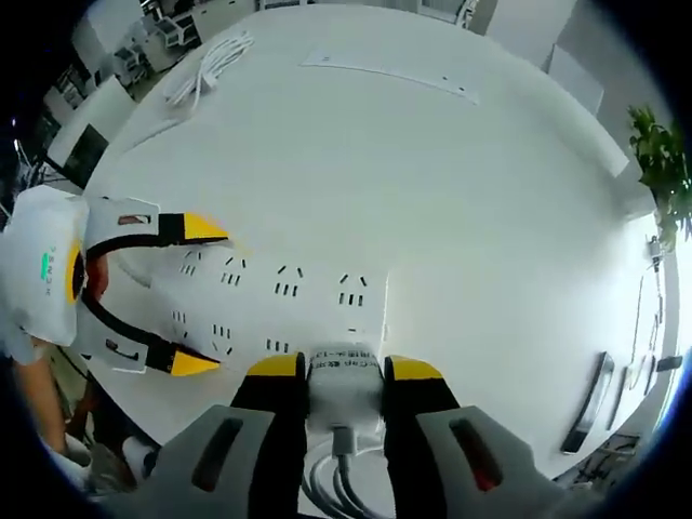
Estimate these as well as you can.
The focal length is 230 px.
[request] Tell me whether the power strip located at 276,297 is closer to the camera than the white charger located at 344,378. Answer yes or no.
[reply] No
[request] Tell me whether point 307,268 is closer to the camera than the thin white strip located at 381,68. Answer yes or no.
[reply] Yes
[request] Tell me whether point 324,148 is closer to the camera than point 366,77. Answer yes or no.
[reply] Yes
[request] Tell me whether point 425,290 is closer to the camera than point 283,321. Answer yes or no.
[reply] No
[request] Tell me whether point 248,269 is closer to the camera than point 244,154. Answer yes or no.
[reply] Yes
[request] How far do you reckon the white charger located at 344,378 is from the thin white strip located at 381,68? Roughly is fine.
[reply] Around 40 cm
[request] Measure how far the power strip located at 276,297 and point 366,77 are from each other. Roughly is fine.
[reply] Around 32 cm
